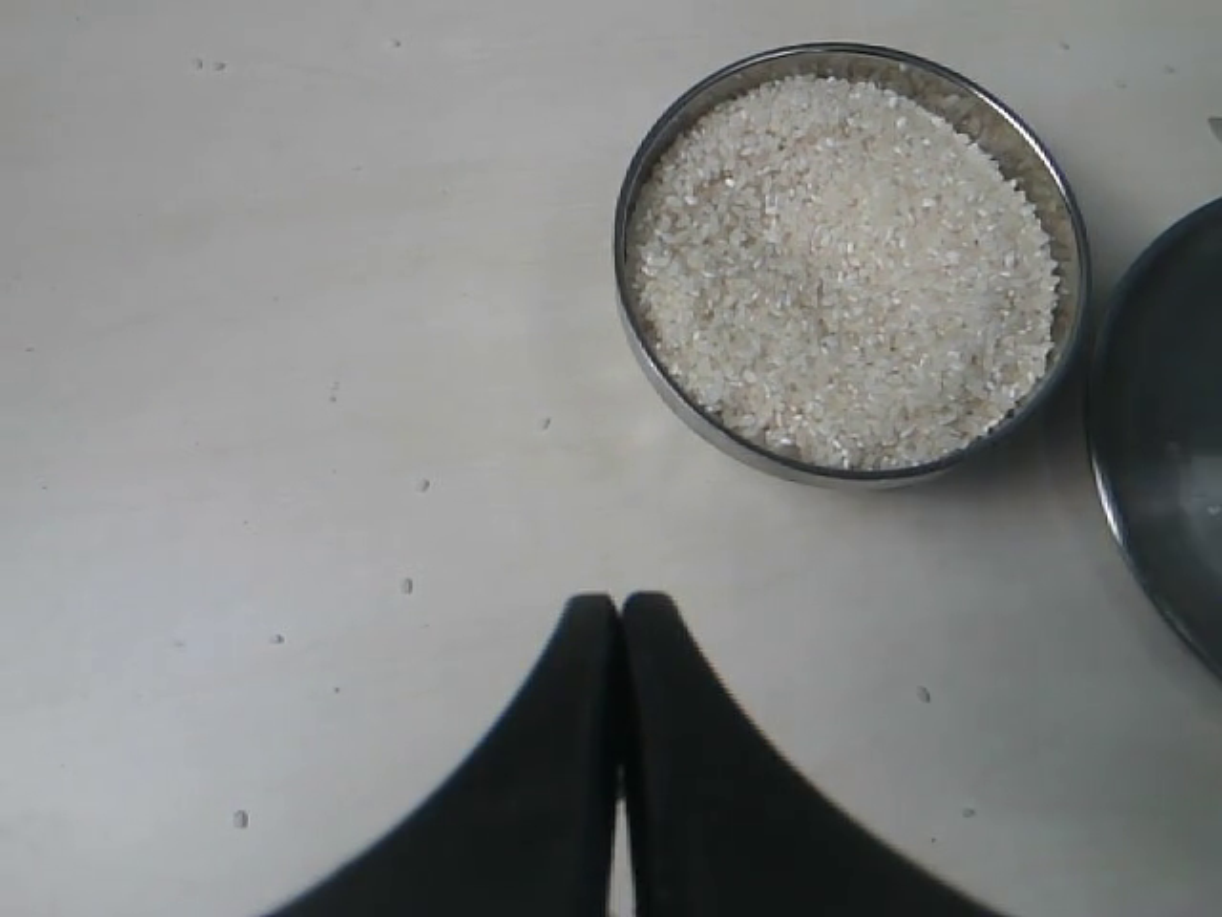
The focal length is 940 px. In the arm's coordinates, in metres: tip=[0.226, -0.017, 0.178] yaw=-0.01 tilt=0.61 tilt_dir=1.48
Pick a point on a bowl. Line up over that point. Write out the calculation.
Bowl: at (936, 86)
Where the gripper would land: (580, 659)
Error right in the image ≈ 0.107 m
Error up in the image ≈ 0.173 m
Image right, in the arm's axes = (cos(yaw), sin(yaw)) = (cos(-0.01), sin(-0.01)) = (1.000, -0.010)
Image up, in the arm's axes = (-sin(yaw), cos(yaw)) = (0.010, 1.000)
Move = error right × image right + error up × image up = 0.107 × (1.000, -0.010) + 0.173 × (0.010, 1.000) = (0.109, 0.172) m
Goal = tip + move = (0.226, -0.017) + (0.109, 0.172) = (0.335, 0.155) m
Length of the move = √(0.109² + 0.172²) = 0.204 m
Lined up to begin with (within 0.02 m)? 0.204 ≥ 0.02, so no
